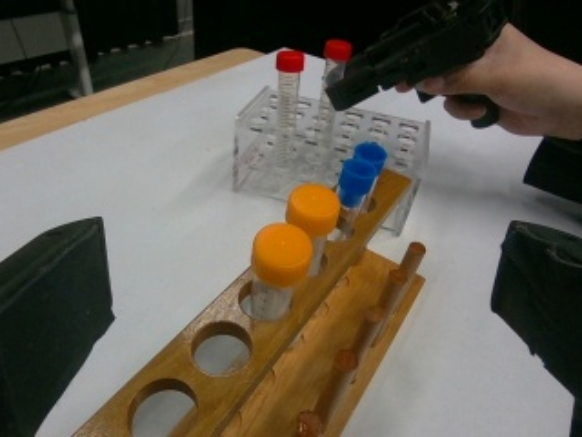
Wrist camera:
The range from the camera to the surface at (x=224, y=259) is 30 centimetres.
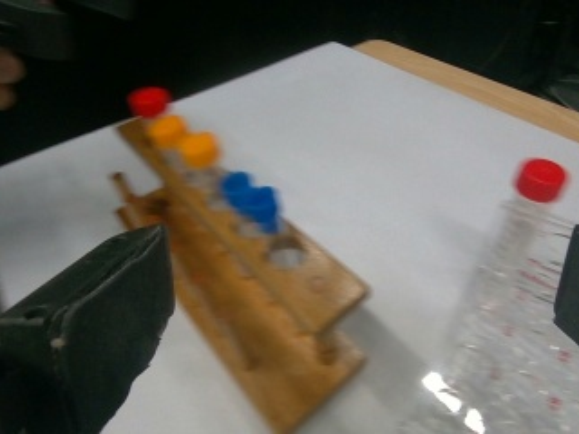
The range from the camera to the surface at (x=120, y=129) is 32 centimetres.
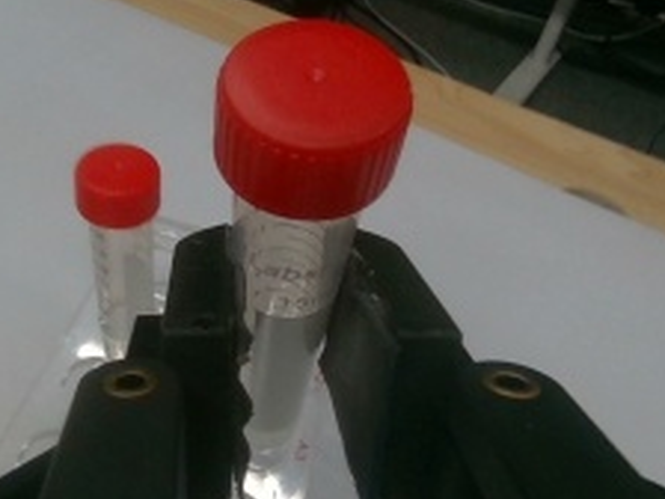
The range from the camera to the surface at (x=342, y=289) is 9 centimetres.
